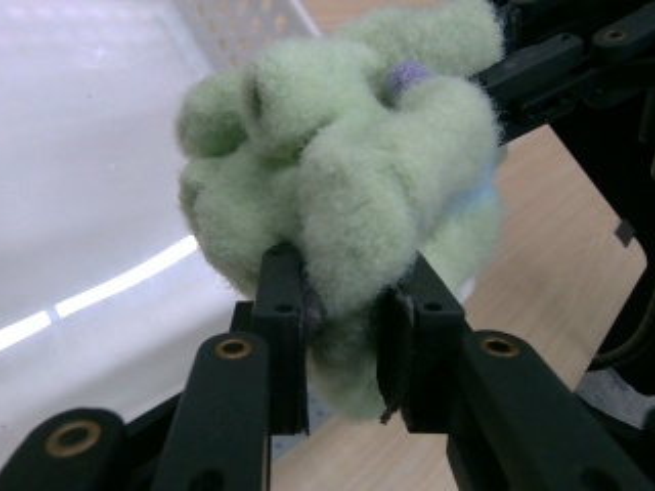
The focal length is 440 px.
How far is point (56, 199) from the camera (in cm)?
21.3
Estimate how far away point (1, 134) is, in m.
0.214
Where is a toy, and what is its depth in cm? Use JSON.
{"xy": [351, 185], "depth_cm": 7.9}
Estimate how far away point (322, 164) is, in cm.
8.2
